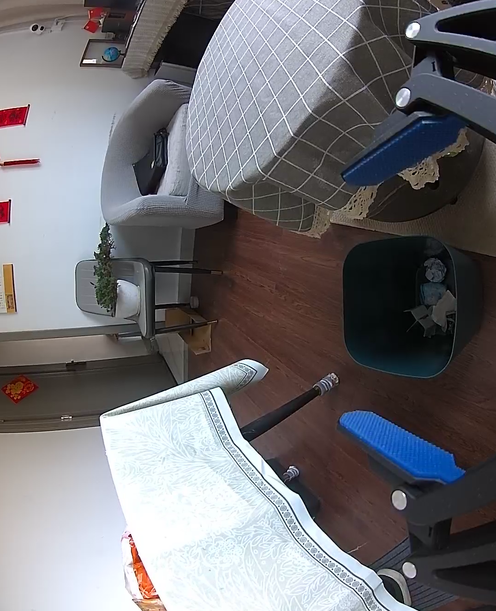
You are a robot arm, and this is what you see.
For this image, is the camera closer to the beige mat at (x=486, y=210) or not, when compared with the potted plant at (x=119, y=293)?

yes

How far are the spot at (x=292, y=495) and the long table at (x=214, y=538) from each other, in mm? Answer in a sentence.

The distance is about 154 mm.

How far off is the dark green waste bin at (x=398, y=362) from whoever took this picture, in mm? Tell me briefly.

459 mm, roughly.

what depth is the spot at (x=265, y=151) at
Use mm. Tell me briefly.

Close to 293 mm.

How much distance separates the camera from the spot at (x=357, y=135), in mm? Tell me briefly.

Depth: 247 mm.

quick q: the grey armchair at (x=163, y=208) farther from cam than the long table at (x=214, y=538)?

yes

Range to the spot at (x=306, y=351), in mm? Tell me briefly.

Roughly 1031 mm from the viewpoint.

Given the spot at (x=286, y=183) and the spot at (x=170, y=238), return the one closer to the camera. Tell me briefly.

The spot at (x=286, y=183).

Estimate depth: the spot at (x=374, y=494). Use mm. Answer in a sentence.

Its depth is about 746 mm.

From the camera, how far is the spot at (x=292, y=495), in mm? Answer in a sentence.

Its depth is about 402 mm.

